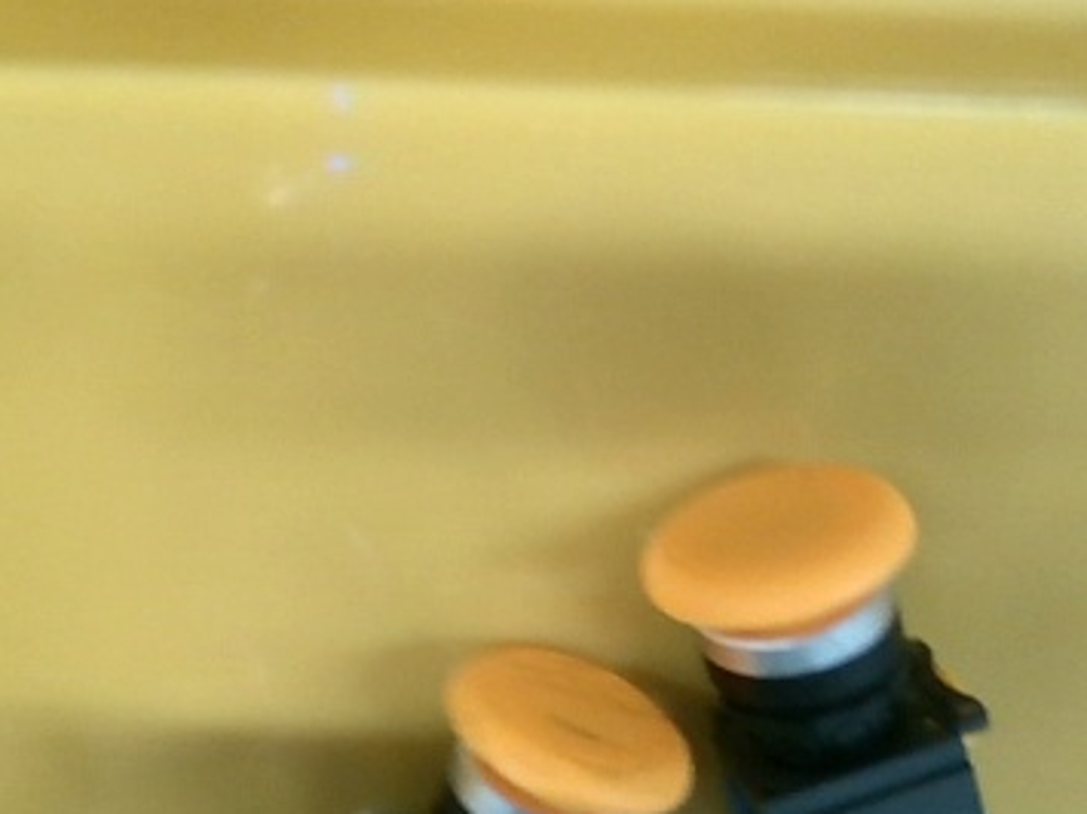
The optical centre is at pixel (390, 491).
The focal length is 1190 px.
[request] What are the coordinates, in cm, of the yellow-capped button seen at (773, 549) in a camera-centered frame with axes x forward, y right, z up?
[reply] (16.9, 5.5, -0.8)
